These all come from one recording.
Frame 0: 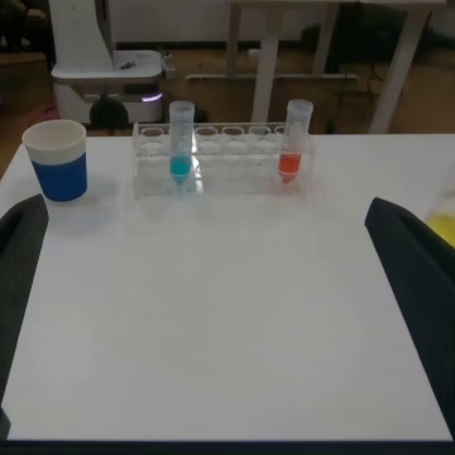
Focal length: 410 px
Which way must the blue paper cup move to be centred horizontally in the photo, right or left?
right
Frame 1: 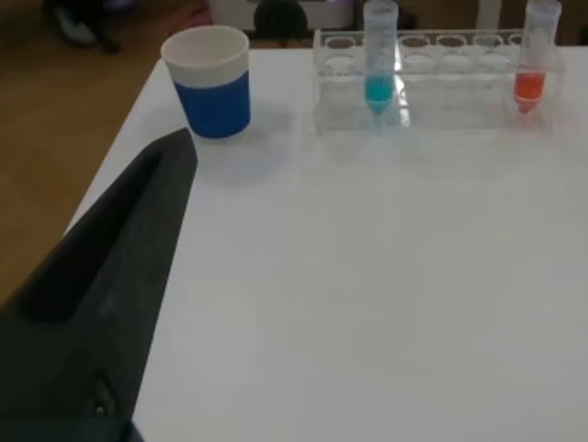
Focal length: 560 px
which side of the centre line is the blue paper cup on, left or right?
left
